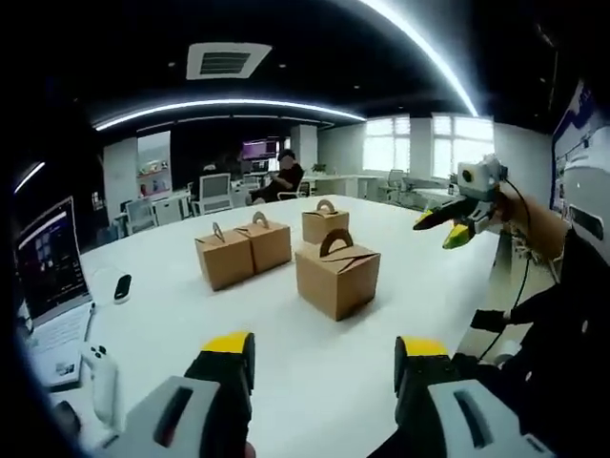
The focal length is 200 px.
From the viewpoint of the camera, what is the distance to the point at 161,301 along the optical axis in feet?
0.97

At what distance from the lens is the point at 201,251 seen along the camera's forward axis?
12.92 inches

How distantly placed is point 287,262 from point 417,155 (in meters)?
5.01

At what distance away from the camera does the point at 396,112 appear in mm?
4105

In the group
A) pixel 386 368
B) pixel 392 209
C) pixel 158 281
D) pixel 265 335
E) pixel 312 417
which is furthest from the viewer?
pixel 392 209

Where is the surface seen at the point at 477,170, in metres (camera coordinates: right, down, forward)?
(0.257, -0.122, 0.240)

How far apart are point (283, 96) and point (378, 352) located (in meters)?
4.55

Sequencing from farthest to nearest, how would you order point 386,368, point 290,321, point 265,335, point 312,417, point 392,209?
point 392,209, point 290,321, point 265,335, point 386,368, point 312,417

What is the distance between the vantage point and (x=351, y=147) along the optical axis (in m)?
5.60

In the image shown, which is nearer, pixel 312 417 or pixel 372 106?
pixel 312 417

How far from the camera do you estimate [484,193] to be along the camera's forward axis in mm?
244

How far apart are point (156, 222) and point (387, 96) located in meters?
5.01

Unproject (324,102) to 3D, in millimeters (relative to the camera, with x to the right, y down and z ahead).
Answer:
(94, -3340, 3896)

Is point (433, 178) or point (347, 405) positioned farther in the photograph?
point (433, 178)

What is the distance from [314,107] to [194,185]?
3.31 metres

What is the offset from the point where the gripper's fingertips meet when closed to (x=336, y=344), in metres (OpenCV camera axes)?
(0.024, 0.080, 0.114)

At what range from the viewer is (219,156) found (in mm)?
4340

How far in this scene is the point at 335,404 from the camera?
15.8 centimetres

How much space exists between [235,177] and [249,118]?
1735mm

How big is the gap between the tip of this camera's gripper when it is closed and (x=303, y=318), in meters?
0.18

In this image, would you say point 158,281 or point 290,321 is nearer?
point 290,321

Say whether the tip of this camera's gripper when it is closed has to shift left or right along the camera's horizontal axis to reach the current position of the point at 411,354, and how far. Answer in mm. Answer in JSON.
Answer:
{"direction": "right", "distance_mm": 46}

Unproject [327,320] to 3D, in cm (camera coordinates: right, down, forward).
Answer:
(1.0, 11.1, 28.3)

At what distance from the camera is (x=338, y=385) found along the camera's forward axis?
180 millimetres

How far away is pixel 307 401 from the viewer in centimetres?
16.2

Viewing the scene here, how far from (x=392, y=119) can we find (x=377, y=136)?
0.68 m

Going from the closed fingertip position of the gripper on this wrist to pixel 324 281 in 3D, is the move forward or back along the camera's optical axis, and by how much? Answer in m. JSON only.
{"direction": "forward", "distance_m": 0.144}
